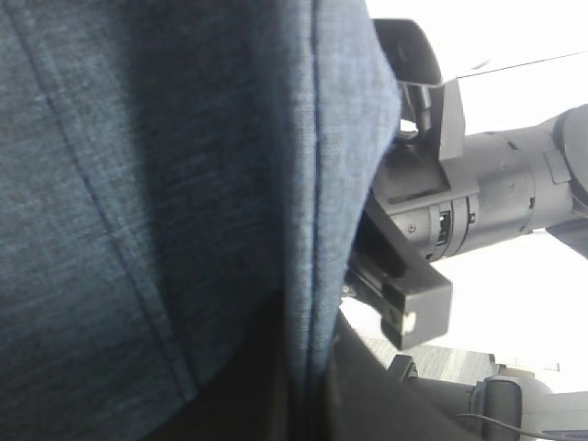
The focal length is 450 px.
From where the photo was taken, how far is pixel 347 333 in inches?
3.64

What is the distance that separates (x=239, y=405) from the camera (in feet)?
0.228

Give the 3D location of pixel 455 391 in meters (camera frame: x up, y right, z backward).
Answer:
(-0.229, 0.198, -0.561)

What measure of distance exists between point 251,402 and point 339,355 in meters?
0.021

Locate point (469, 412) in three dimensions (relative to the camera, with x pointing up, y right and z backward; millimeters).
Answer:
(-244, 207, -537)

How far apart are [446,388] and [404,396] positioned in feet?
1.842

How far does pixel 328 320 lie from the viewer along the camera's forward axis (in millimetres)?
90

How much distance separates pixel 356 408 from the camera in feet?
0.226

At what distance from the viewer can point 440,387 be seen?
0.574m

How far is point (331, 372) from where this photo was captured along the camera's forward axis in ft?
0.262

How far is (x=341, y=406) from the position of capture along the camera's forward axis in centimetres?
6.9

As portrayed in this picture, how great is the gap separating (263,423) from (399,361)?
61.5 centimetres

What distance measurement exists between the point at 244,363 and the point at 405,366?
0.591 metres

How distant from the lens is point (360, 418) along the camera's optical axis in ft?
0.216

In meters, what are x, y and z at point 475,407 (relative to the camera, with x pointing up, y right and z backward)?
(-0.239, 0.214, -0.540)

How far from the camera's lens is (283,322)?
99mm
